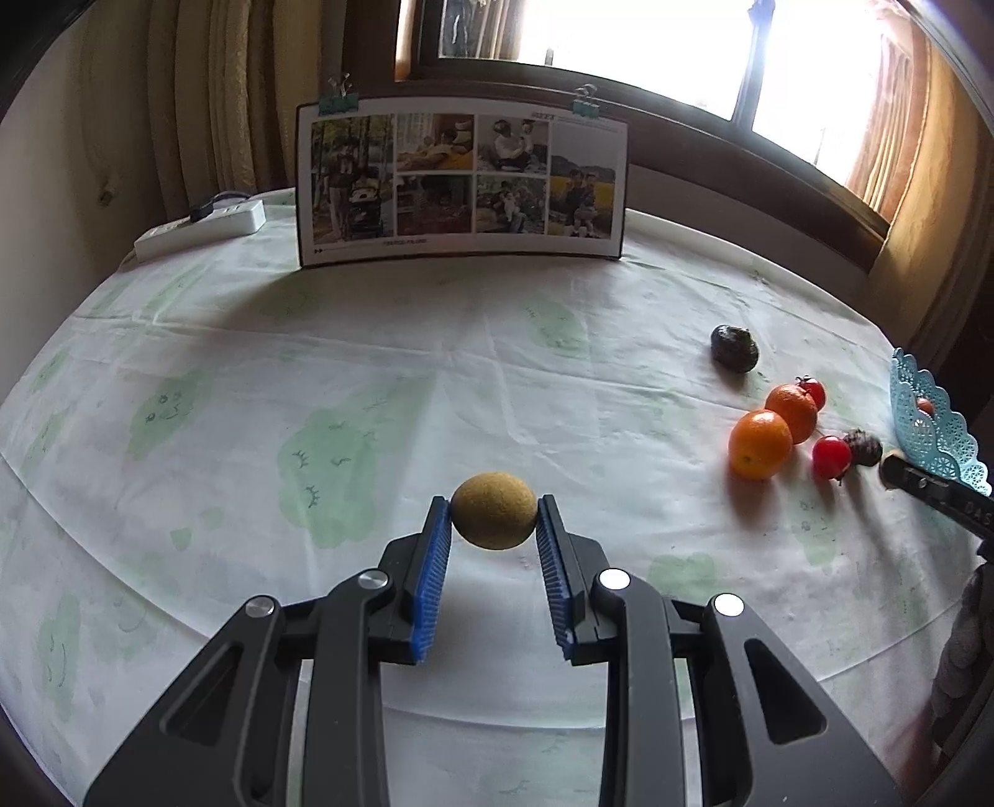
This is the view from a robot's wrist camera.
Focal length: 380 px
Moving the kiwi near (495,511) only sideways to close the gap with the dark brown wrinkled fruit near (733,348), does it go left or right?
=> Right
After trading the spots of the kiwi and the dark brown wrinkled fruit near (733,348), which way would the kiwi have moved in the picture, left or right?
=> Right
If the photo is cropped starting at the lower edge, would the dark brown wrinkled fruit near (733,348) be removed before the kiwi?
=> No
